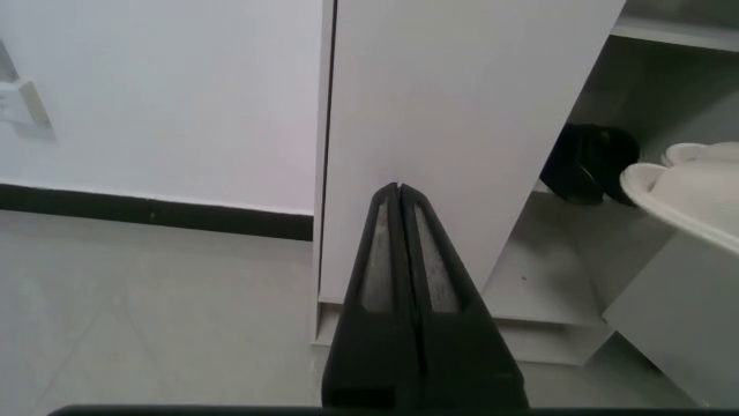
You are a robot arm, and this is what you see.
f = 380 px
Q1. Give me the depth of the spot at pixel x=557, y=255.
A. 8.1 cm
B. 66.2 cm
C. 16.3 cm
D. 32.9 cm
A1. B. 66.2 cm

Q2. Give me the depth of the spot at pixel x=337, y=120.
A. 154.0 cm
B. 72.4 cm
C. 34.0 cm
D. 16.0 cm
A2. C. 34.0 cm

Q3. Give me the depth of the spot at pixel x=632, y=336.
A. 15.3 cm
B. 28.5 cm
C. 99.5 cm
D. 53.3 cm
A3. D. 53.3 cm

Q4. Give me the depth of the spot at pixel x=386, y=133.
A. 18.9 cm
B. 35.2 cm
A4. B. 35.2 cm

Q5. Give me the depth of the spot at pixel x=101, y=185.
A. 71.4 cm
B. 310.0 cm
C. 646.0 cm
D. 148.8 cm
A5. A. 71.4 cm

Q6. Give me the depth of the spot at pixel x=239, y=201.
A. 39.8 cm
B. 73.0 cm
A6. B. 73.0 cm

